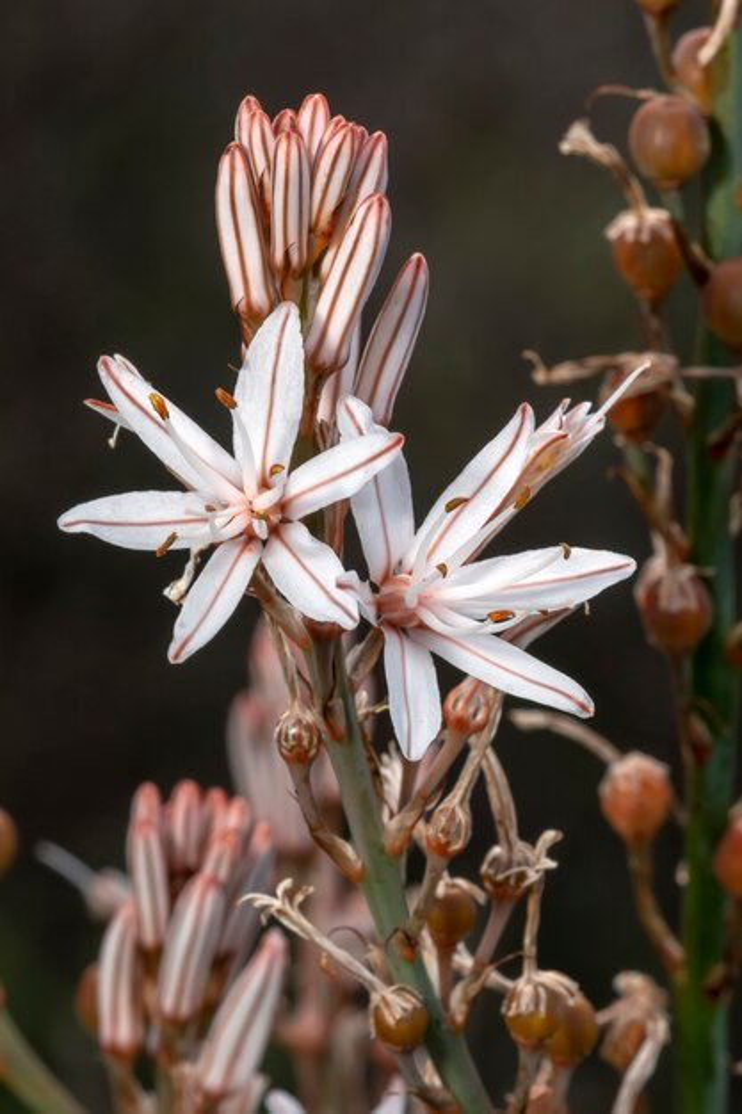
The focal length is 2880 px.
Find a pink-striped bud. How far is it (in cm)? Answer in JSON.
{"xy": [242, 237], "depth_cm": 24.6}
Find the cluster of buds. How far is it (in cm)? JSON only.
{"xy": [189, 949], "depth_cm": 30.3}
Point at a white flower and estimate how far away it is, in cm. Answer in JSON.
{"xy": [459, 584], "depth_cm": 24.7}
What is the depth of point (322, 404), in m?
0.25
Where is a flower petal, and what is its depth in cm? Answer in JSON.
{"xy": [508, 670], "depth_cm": 24.0}
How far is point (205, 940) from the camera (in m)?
0.30
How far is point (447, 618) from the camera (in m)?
0.24
